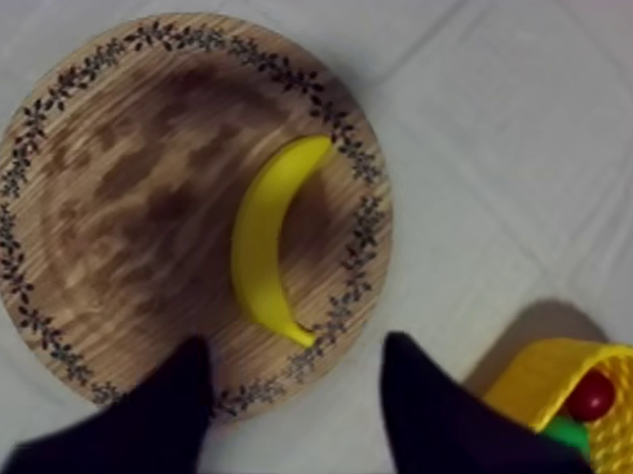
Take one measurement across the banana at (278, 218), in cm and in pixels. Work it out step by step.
Real span ≈ 12.2 cm
Opposite edges: (269, 328), (285, 146)
Span in pixels = √((285 - 269)² + (328 - 146)²) = 183 px
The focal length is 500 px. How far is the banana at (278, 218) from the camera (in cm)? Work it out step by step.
Depth = focal length · real span / span in pixels = 500 · 12.2 / 183 = 33.3 cm
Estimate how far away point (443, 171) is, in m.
0.376
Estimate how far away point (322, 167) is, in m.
0.355
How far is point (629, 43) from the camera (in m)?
0.401
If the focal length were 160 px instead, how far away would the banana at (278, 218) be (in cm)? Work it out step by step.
Depth = focal length · real span / span in pixels = 160 · 12.2 / 183 = 10.7 cm
